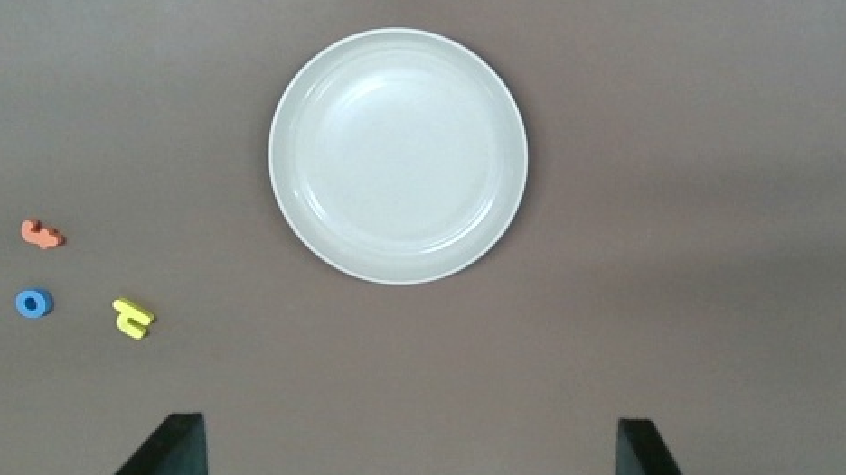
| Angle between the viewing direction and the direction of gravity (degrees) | 16 |
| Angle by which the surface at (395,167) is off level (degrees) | 1 |
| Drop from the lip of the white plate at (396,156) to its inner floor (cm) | 2 |
